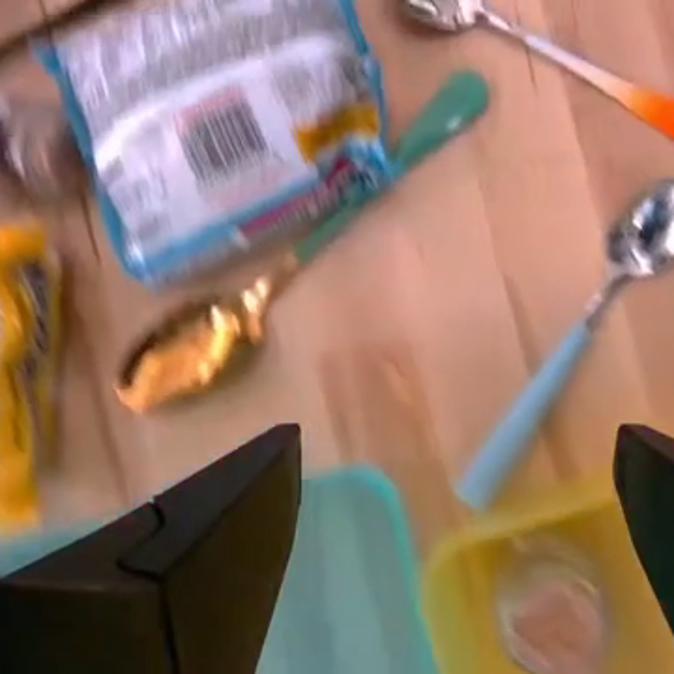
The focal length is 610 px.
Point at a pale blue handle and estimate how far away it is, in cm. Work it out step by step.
Pixel: (512, 437)
Edge pixels: (466, 503), (589, 328)
Size in the image = sqrt((589 - 466)**2 + (503 - 328)**2) = 214 px
Real size ~ 9.0 cm
Distance = focal length * real size / size in the image = 610 * 9.0 / 214 = 25.7 cm
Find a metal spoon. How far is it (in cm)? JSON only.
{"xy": [650, 234], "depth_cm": 25.2}
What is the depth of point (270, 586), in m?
0.089
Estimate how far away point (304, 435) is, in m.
0.266
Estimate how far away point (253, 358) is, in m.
0.268
